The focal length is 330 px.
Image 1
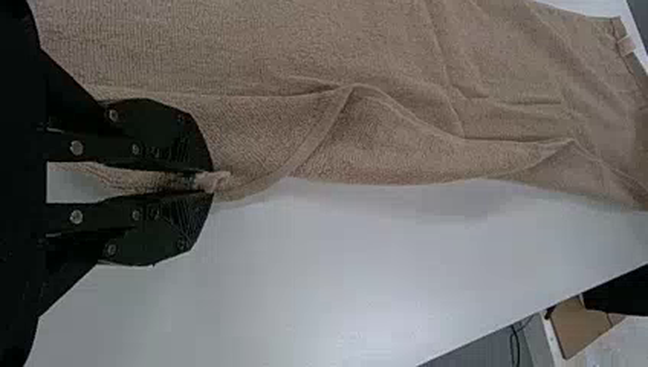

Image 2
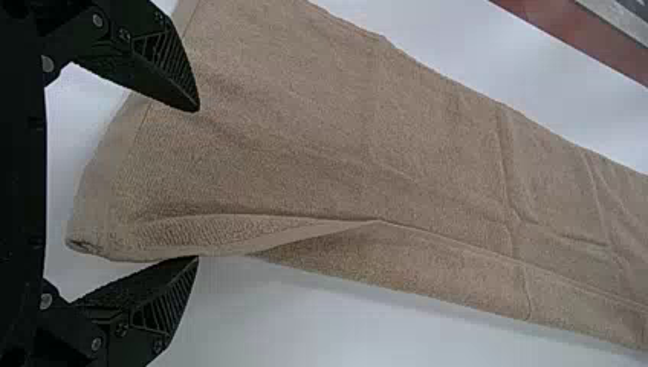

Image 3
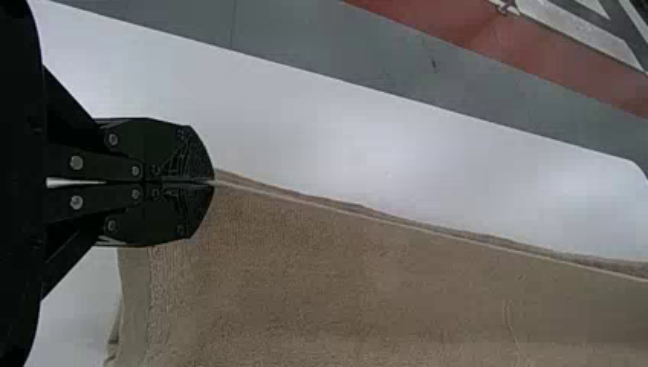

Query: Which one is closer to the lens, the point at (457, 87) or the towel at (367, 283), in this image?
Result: the towel at (367, 283)
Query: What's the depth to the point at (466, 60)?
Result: 234.6 cm
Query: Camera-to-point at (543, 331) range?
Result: 38.3 cm
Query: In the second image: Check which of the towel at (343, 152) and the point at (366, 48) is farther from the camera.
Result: the point at (366, 48)
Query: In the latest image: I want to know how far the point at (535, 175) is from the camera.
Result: 54.3 cm
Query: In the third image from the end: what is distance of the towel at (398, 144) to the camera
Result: 26.8 cm
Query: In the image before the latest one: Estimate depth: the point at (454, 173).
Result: 35.8 cm
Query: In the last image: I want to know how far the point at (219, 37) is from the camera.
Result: 147.1 cm
